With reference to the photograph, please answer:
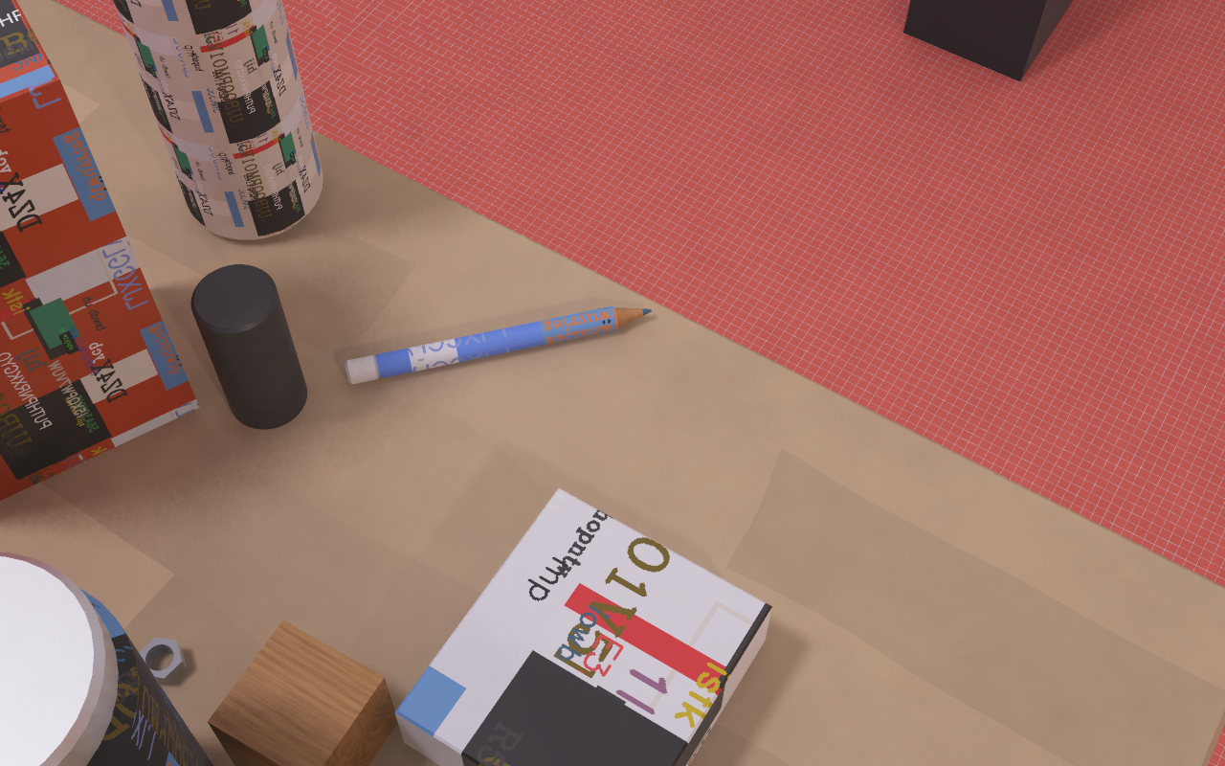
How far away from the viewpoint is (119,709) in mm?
351

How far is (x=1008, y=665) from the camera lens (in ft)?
1.592

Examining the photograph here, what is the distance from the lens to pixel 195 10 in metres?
0.476

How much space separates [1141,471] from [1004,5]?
1.860ft

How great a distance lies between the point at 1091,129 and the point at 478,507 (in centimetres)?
142.3

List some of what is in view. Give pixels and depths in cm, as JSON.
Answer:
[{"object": "block", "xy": [304, 707], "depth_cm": 43.9}, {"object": "cylinder", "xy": [250, 345], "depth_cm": 48.8}]

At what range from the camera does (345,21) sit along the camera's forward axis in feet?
6.070

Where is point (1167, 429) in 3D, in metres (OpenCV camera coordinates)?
(0.565, 0.047, 1.539)

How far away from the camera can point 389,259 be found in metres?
0.573

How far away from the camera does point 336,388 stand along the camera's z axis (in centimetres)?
54.2

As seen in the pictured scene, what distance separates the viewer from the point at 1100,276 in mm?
1644

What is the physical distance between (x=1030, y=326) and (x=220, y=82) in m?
1.246

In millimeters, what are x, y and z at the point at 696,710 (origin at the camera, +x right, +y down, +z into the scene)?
(25, 97, 447)

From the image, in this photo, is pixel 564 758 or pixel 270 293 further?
pixel 270 293

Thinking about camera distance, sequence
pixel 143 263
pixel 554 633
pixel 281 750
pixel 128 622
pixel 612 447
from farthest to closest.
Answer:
pixel 143 263 > pixel 612 447 > pixel 128 622 > pixel 554 633 > pixel 281 750

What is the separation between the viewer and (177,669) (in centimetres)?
47.8

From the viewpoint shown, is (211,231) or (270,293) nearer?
(270,293)

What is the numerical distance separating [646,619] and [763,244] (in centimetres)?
123.3
